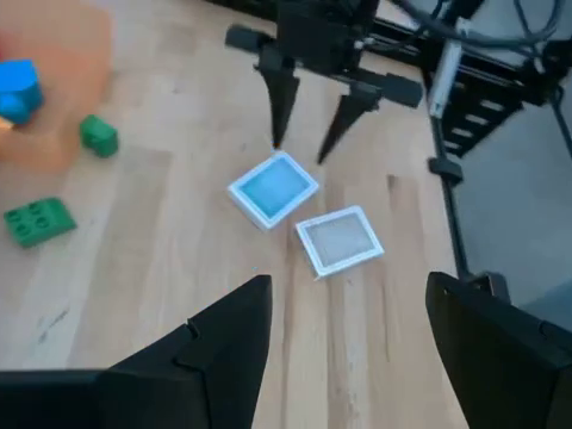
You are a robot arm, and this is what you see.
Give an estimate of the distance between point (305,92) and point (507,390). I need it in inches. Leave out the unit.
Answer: 20.9
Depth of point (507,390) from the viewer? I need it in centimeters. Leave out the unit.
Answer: 6.6
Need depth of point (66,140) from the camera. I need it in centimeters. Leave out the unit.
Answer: 38.2
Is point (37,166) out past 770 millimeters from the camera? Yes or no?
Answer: No
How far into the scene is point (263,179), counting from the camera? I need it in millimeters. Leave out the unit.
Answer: 448
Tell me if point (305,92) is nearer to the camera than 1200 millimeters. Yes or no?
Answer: Yes
